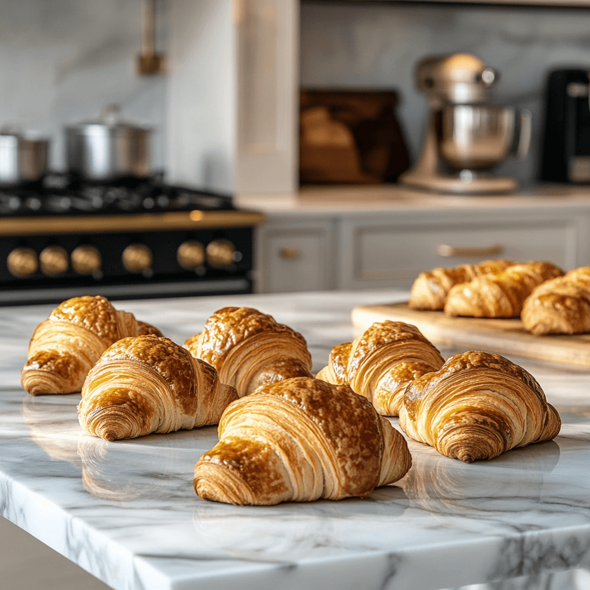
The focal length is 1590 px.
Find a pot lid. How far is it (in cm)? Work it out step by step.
Pixel: (108, 120)
Endpoints: (68, 125), (148, 127)
Size in the image = sqrt((148 - 68)**2 + (127 - 125)**2) = 80 px
Actual size ~ 20.3 cm
Distance = focal length * actual size / size in the image = 1590 * 20.3 / 80 = 403.5 cm
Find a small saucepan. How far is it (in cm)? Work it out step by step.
Pixel: (108, 148)
Endpoints: (66, 146), (149, 150)
Size in the image = sqrt((149 - 66)**2 + (150 - 146)**2) = 83 px
Actual size ~ 20.9 cm
Distance = focal length * actual size / size in the image = 1590 * 20.9 / 83 = 400.4 cm
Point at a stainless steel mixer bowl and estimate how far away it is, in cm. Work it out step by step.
Pixel: (474, 135)
Endpoints: (437, 140), (514, 129)
Size in the image = sqrt((514 - 437)**2 + (140 - 129)**2) = 78 px
Actual size ~ 21.1 cm
Distance = focal length * actual size / size in the image = 1590 * 21.1 / 78 = 430.1 cm
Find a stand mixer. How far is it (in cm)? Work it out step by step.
Pixel: (464, 128)
Endpoints: (456, 54), (472, 193)
Size in the image = sqrt((472 - 456)**2 + (193 - 54)**2) = 140 px
Actual size ~ 37.8 cm
Distance = focal length * actual size / size in the image = 1590 * 37.8 / 140 = 429.3 cm
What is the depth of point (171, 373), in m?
2.131
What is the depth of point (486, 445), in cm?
208.7
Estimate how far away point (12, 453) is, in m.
2.114
